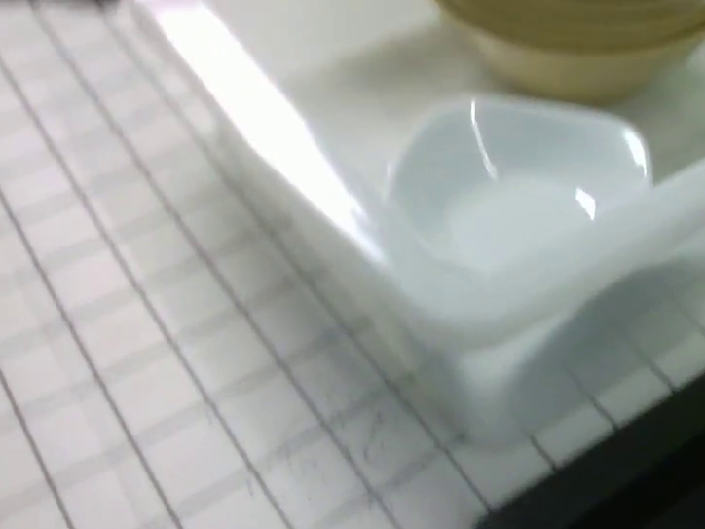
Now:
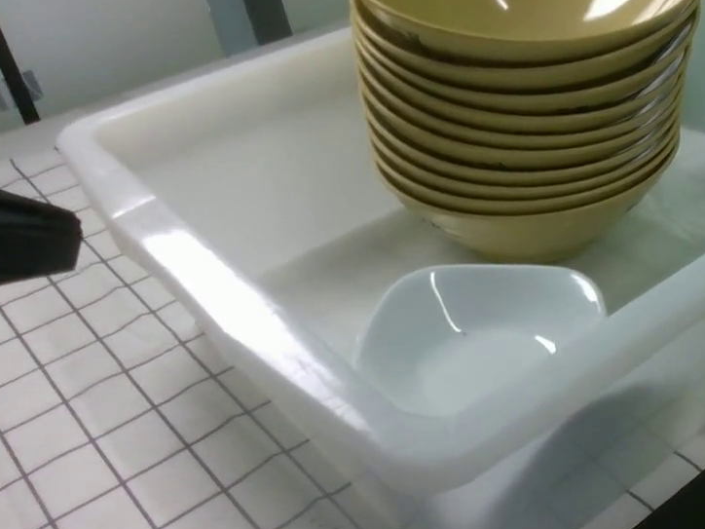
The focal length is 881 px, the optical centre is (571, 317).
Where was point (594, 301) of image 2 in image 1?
[641, 164]
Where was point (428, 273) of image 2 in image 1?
[469, 107]
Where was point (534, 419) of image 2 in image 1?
[572, 291]
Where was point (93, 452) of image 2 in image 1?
[111, 255]
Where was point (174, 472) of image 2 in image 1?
[193, 286]
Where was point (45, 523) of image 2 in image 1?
[62, 325]
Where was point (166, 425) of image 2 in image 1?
[185, 235]
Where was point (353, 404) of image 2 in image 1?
[383, 245]
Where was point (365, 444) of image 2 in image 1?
[396, 297]
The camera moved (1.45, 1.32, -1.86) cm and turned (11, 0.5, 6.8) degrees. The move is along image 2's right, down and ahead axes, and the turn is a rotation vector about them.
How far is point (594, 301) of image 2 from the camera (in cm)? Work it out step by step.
Match in image 1: (641, 164)
Lens distortion: small
With the camera's turn undone = (641, 164) rotated by (-11, -0.5, -6.8) degrees = (624, 328)
Parallax in x = 624 - 594 = 30 px
Pixels from centre = 624 - 571 = 53 px
Depth = (focal length * move right - pixels from centre * move ahead) / parallax = (881 * 1.45 - 53 * (-1.86)) / 30 = (1277.45 - (-98.58)) / 30 = 1376.03 / 30 = 45.9 cm
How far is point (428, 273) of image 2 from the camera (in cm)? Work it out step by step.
Match in image 1: (469, 107)
Lens distortion: small
With the camera's turn undone = (469, 107) rotated by (-11, -0.5, -6.8) degrees = (450, 293)
Parallax in x = 450 - 428 = 22 px
Pixels from centre = 450 - 571 = -121 px
Depth = (focal length * move right - pixels from centre * move ahead) / parallax = (881 * 1.45 - (-121) * (-1.86)) / 22 = (1277.45 - 225.06) / 22 = 1052.39 / 22 = 47.8 cm
